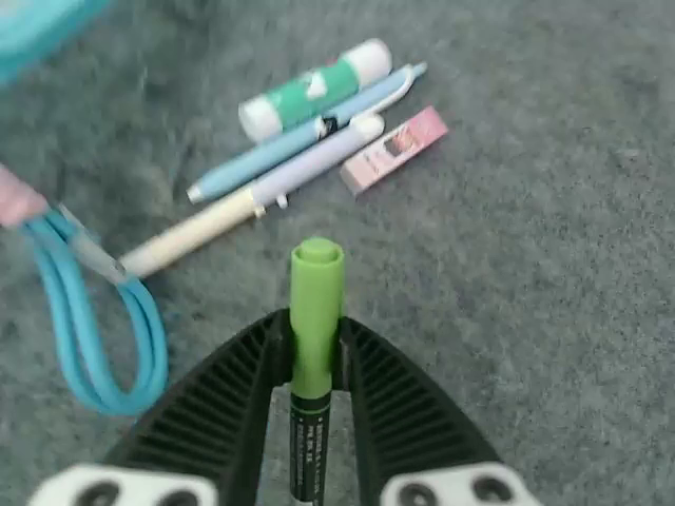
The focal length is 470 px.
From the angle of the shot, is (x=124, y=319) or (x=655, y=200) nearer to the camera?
(x=124, y=319)

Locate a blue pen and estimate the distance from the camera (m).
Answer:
[306,132], 0.230 m

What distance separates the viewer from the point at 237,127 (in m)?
0.227

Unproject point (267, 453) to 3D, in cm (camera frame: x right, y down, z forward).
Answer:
(-3.4, 8.6, 20.6)

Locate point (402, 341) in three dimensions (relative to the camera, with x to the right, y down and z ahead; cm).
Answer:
(2.7, 4.2, 23.0)

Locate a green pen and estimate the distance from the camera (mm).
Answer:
(316, 290), 123 mm

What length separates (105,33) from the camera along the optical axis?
22.0cm

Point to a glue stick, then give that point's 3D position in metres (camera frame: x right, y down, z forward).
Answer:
(314, 86), at (-0.015, -0.081, 0.229)

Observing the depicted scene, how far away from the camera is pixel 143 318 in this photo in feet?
0.646

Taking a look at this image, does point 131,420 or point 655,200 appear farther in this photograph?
point 655,200

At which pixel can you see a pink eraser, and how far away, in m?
[393, 150], 0.235 m

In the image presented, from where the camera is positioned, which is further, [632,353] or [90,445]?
[632,353]

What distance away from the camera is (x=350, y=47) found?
0.252m

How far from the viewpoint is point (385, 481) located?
0.259ft

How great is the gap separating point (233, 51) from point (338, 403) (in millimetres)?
177

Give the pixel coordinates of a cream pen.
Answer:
(253, 200)

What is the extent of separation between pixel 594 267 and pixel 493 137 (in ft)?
0.300

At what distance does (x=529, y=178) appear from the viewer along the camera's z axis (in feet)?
0.870

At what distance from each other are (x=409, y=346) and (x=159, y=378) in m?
0.112

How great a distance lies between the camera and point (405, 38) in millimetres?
262

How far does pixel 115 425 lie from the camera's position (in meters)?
0.192

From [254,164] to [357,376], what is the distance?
0.458 feet
